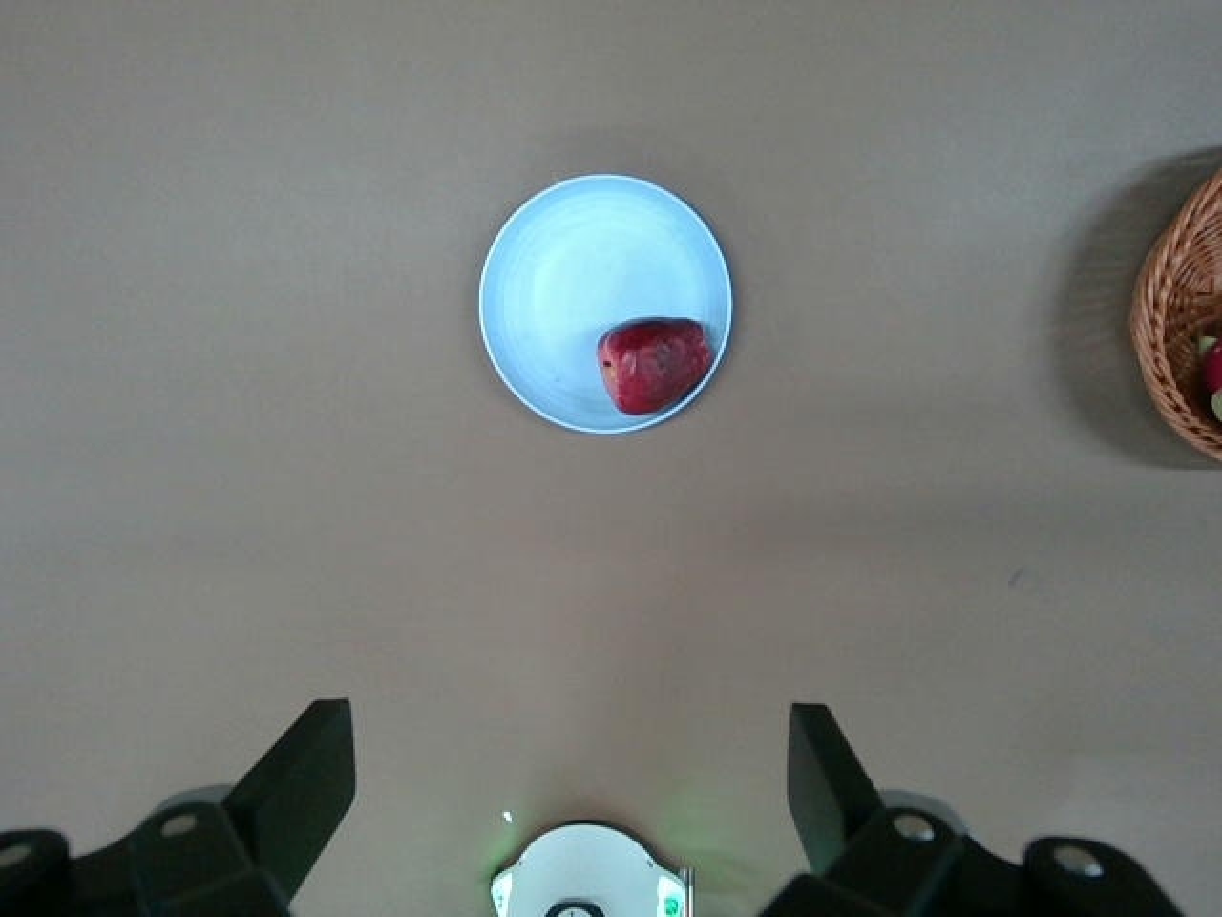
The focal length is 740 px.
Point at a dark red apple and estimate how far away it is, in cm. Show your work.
Location: (652, 358)
Opposite edges: (603, 380), (705, 343)
Apparent size = √((705 − 603)² + (380 − 343)²) = 109 px
Real size ≈ 8.4 cm
Distance from the camera = focal length × real size ÷ apparent size = 740 × 8.4 ÷ 109 = 57.0 cm
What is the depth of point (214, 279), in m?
0.605
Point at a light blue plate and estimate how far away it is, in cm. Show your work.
Location: (600, 253)
Opposite edges: (605, 176), (605, 432)
Apparent size = 432 − 176 = 256 px
Real size ≈ 19.7 cm
Distance from the camera = focal length × real size ÷ apparent size = 740 × 19.7 ÷ 256 = 56.9 cm
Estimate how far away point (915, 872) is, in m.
0.095
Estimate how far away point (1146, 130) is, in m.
0.552
